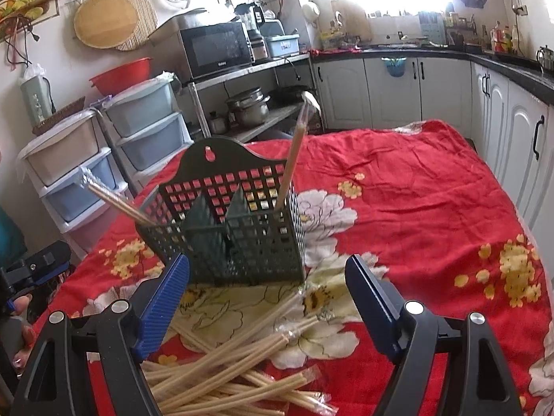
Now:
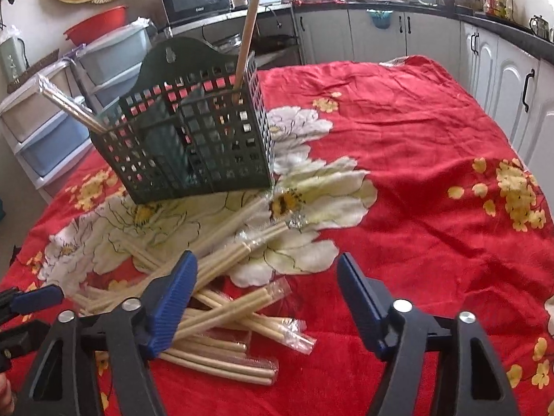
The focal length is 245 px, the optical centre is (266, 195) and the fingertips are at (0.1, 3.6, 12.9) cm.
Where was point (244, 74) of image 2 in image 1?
[286, 195]
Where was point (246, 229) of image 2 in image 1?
[284, 322]
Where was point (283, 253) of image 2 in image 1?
[314, 342]
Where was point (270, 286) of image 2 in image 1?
[305, 371]
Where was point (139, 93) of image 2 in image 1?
[179, 184]
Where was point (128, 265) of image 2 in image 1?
[175, 342]
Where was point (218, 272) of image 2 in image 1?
[262, 357]
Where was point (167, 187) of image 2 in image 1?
[209, 275]
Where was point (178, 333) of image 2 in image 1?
[231, 404]
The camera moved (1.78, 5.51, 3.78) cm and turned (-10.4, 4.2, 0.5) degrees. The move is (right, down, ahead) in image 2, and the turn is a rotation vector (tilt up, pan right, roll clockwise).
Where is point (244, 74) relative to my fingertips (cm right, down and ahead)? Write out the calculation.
Same point in image 1: (286, 195)
Lens distortion: too large to triangulate
Depth by eye ≈ 16.7 cm
Right of the camera ≈ -1.7 cm
Down from the camera ≈ -9.1 cm
Offset = (right, down, depth) − fingertips = (-1.7, -9.1, 16.7) − (0.1, 3.6, 12.9) = (-1.8, -12.7, 3.8) cm
Between the fingers? no
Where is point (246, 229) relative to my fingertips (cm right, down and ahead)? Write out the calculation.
Same point in image 1: (284, 322)
Lens distortion: too large to triangulate
Depth by eye ≈ 20.6 cm
Right of the camera = (x − centre x) × depth ÷ focal length = (246 − 266) × 20.6 ÷ 245 = -1.7 cm
Down from the camera = (y − centre y) × depth ÷ focal length = (229 − 195) × 20.6 ÷ 245 = 2.9 cm
Offset = (right, down, depth) − fingertips = (-1.7, 2.9, 20.6) − (0.1, 3.6, 12.9) = (-1.8, -0.7, 7.7) cm
Between the fingers? no
